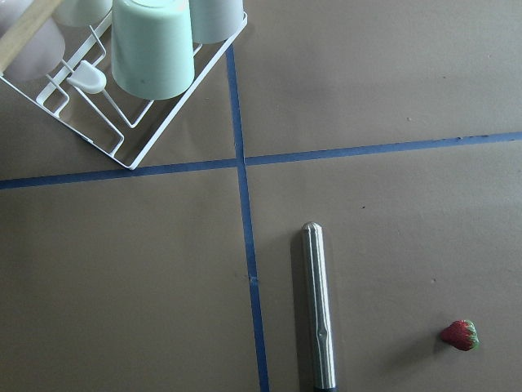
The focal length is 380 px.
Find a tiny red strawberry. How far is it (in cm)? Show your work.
Position in the image: (461, 335)
Endpoints: (442, 340), (477, 332)
Size in the image = √((477 - 442)² + (340 - 332)²) = 36 px
True size ≈ 3.7 cm
Distance from the camera = focal length · true size / size in the image = 380 · 3.7 / 36 = 39.1 cm
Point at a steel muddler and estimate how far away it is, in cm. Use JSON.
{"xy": [318, 310], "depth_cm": 40.6}
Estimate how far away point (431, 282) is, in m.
0.432
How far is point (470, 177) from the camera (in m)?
0.450
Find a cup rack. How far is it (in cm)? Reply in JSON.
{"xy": [147, 122], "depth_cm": 43.2}
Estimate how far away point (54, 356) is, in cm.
39.8
